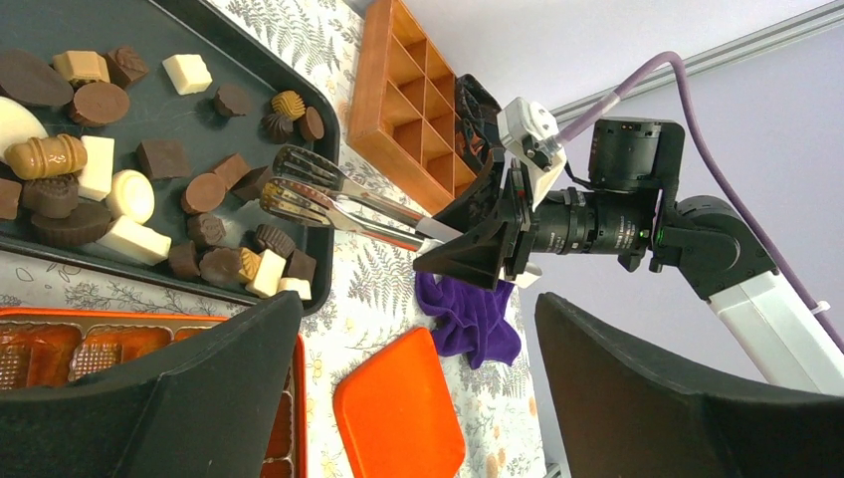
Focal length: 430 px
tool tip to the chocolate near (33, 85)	259mm
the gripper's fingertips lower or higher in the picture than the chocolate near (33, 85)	lower
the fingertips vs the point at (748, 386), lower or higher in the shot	higher
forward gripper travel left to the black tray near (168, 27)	269mm
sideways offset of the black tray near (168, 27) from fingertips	203mm to the left
